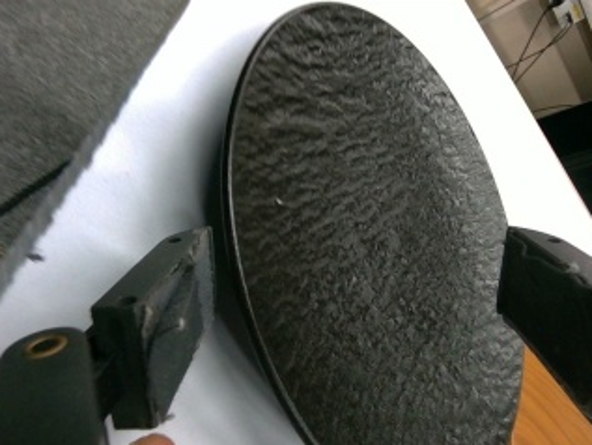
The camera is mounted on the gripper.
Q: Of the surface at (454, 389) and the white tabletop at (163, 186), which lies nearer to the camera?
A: The white tabletop at (163, 186) sits closer.
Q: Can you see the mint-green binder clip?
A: no
